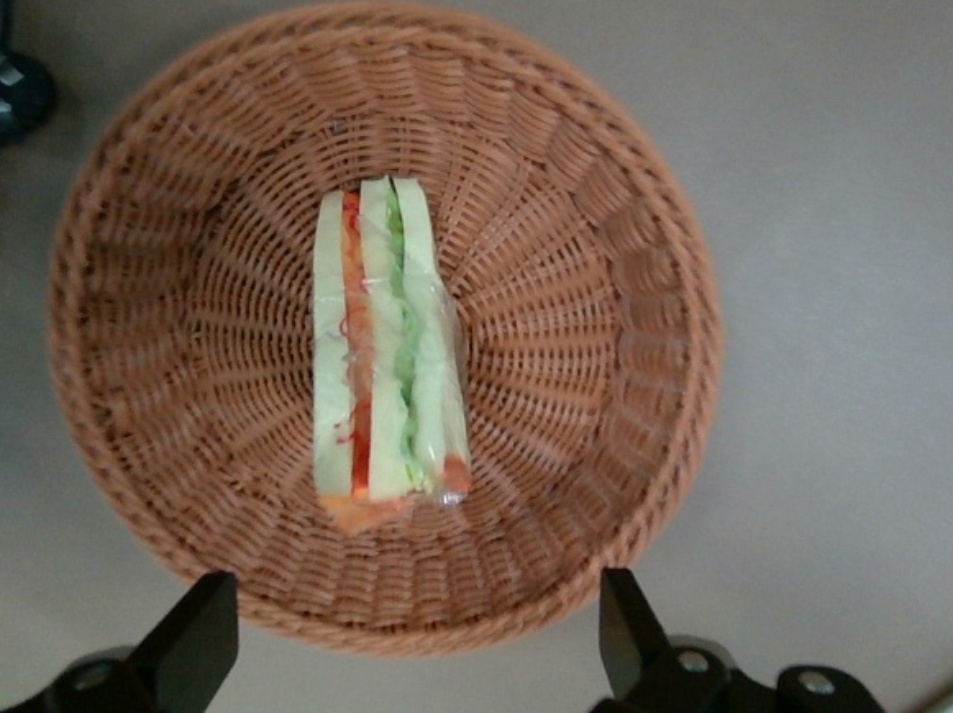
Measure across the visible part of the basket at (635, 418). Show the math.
Actual span ≈ 28.2 cm
Edge pixels: (158, 555), (611, 102)
Span in the image = √((611 − 158)² + (555 − 102)²) = 641 px
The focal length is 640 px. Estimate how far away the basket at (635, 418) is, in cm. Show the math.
Depth = focal length × actual span / span in the image = 640 × 28.2 / 641 = 28.2 cm
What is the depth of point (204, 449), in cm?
31.6
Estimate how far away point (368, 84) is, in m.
0.279
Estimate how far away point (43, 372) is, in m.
0.332
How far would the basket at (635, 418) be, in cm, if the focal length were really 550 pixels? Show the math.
Depth = focal length × actual span / span in the image = 550 × 28.2 / 641 = 24.2 cm
